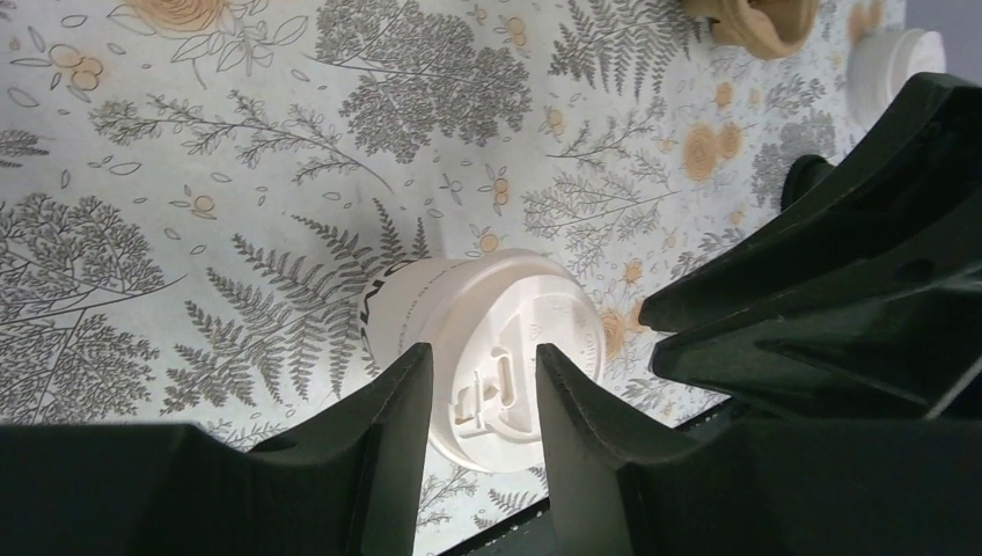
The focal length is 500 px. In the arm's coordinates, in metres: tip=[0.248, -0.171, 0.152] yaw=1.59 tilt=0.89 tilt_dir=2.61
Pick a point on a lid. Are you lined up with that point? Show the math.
Lid: pixel (540, 313)
Going straight down, the gripper lands at: (445, 328)
Gap right in the picture ≈ 0.039 m
Gap up in the picture ≈ 0.000 m
Picture right, in the arm's axes = (cos(yaw), sin(yaw)) = (cos(1.59), sin(1.59)) = (-0.019, 1.000)
Picture up, in the arm's axes = (-sin(yaw), cos(yaw)) = (-1.000, -0.019)
Move = gap right · picture right + gap up · picture up = 0.039 · (-0.019, 1.000) + 0.000 · (-1.000, -0.019) = (-0.001, 0.039) m
New position = tip + move = (0.248, -0.171) + (-0.001, 0.039) = (0.247, -0.132) m
Length of the move = √((-0.001)² + 0.039²) = 0.039 m
Lined up (within 0.02 m)? 0.039 ≥ 0.02, so no
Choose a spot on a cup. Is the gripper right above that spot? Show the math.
Cup: pixel (492, 306)
Going straight down, the gripper lands at: (445, 328)
Gap right in the picture ≈ 0.016 m
Gap up in the picture ≈ 0.006 m
Picture right, in the arm's axes = (cos(yaw), sin(yaw)) = (cos(1.59), sin(1.59)) = (-0.019, 1.000)
Picture up, in the arm's axes = (-sin(yaw), cos(yaw)) = (-1.000, -0.019)
Move = gap right · picture right + gap up · picture up = 0.016 · (-0.019, 1.000) + 0.006 · (-1.000, -0.019) = (-0.006, 0.016) m
New position = tip + move = (0.248, -0.171) + (-0.006, 0.016) = (0.242, -0.155) m
Length of the move = √((-0.006)² + 0.016²) = 0.017 m
Lined up (within 0.02 m)? 0.017 < 0.02, so yes
